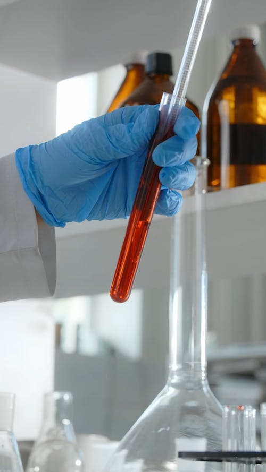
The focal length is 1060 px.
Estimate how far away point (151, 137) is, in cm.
83.9
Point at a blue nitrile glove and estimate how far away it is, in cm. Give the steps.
Location: (107, 165)
Edge pixels: (24, 188), (196, 142)
Apparent span = √((196 − 24)² + (188 − 142)²) = 178 px
Physical span ≈ 15.3 cm
Depth = focal length × physical span ÷ apparent span = 1060 × 15.3 ÷ 178 = 91.1 cm
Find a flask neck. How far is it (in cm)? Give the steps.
Location: (190, 288)
Edge pixels: (185, 377), (194, 159)
Apparent span = √((194 − 185)² + (377 − 159)²) = 218 px
Physical span ≈ 19.0 cm
Depth = focal length × physical span ÷ apparent span = 1060 × 19.0 ÷ 218 = 92.4 cm
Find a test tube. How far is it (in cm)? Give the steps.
Location: (142, 207)
Edge pixels: (118, 301), (172, 95)
Apparent span = √((172 − 118)² + (301 − 95)²) = 213 px
Physical span ≈ 16.2 cm
Depth = focal length × physical span ÷ apparent span = 1060 × 16.2 ÷ 213 = 80.6 cm
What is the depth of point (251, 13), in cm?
101.1
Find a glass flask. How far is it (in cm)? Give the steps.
Location: (186, 363)
Edge pixels: (167, 471), (205, 159)
Apparent span = √((205 − 167)² + (471 − 159)²) = 314 px
Physical span ≈ 26.3 cm
Depth = focal length × physical span ÷ apparent span = 1060 × 26.3 ÷ 314 = 88.8 cm
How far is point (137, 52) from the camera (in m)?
1.127
